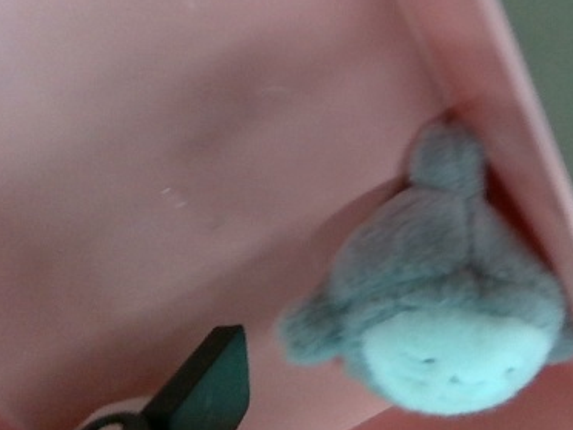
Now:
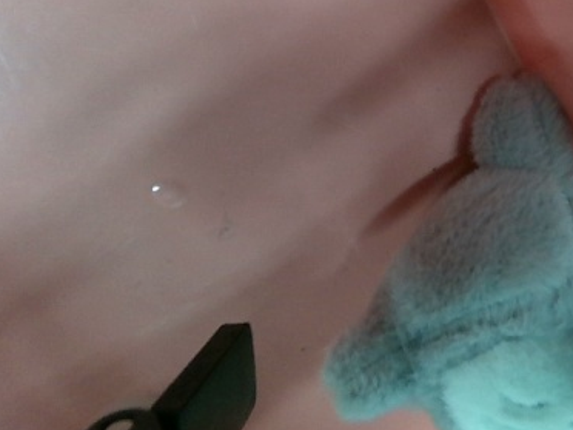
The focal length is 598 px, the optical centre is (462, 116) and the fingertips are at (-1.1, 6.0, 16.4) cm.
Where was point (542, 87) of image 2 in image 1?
[465, 131]
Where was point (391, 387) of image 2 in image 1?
[325, 340]
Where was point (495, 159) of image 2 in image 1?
[420, 180]
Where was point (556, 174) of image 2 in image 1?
[463, 196]
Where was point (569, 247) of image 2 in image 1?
[459, 247]
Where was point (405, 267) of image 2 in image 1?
[343, 255]
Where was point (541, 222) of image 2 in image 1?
[442, 227]
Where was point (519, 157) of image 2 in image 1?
[437, 181]
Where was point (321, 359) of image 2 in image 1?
[275, 318]
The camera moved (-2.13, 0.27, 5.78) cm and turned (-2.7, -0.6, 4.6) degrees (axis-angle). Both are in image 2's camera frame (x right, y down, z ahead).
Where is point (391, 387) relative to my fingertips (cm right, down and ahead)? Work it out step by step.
Match in image 1: (325, 340)
Lens distortion: small
With the camera's turn undone = (325, 340) rotated by (2.7, 0.6, -4.6) degrees = (351, 318)
Parallax in y = 318 - 387 = -69 px
Pixels from centre = 318 - 116 = 202 px
Depth = (focal length * move down - pixels from centre * move ahead) / parallax = (598 * 0.27 - 202 * 5.78) / (-69) = (161.46 - 1167.56) / (-69) = -1006.1 / (-69) = 14.6 cm
Right of the camera = (x - centre x) * depth / focal length = (391 - 462) * 14.6 / 598 = -1.7 cm
Down from the camera = (y - centre y) * depth / focal length = (387 - 116) * 14.6 / 598 = 6.6 cm
From the fingertips = (right, down, depth) - fingertips = (-1.7, 6.6, 14.6) - (-1.1, 6.0, 16.4) = (-0.6, 0.6, -1.8) cm
Would closing now pinch that exact spot? yes
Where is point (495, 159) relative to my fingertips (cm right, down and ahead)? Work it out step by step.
Match in image 1: (420, 180)
Lens distortion: small
With the camera's turn undone = (420, 180) rotated by (2.7, 0.6, -4.6) degrees = (431, 155)
Parallax in x = 431 - 495 = -64 px
Pixels from centre = 431 - 462 = -31 px
Depth = (focal length * move right - pixels from centre * move ahead) / parallax = (598 * (-2.13) - (-31) * 5.78) / (-64) = (-1273.74 - (-179.18)) / (-64) = -1094.56 / (-64) = 17.1 cm
Right of the camera = (x - centre x) * depth / focal length = (495 - 462) * 17.1 / 598 = 0.9 cm
Down from the camera = (y - centre y) * depth / focal length = (159 - 116) * 17.1 / 598 = 1.2 cm
From the fingertips = (right, down, depth) - fingertips = (0.9, 1.2, 17.1) - (-1.1, 6.0, 16.4) = (2.0, -4.8, 0.7) cm
Would closing now pinch that exact spot? no
